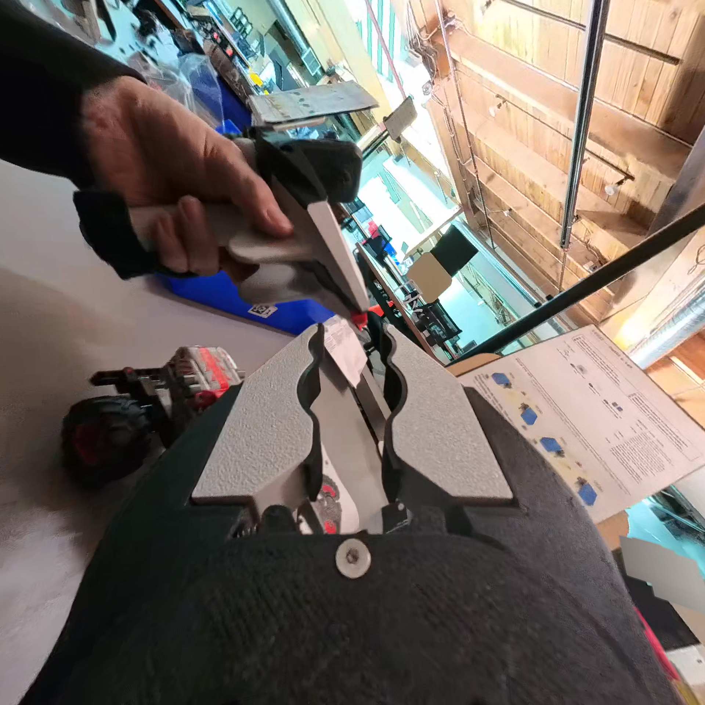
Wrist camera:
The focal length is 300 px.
Range to the spot at pixel (698, 533) in inches?
Answer:
~194.0 inches
How far does the board located at (591, 412) lie from the point of view of this shot in inches?
Answer:
~20.3 inches
I want to know how far the spot at pixel (617, 474) is from the camera. (in inches)
Answer:
~18.1 inches
Please tell me the depth of the spot at pixel (320, 7) as seen from the camera. (in inches)
Answer:
~178.6 inches
What is the depth separation between the spot at pixel (482, 378) and the spot at pixel (692, 646), the farther of the two in inches?
Answer:
~36.6 inches
Determine whether the spot at pixel (25, 494) is positioned farther from the camera than the spot at pixel (302, 301). Yes or no?
Answer:
no
From the board located at (591, 412), how far is the spot at pixel (617, 474) in inches?
Answer:
~4.0 inches
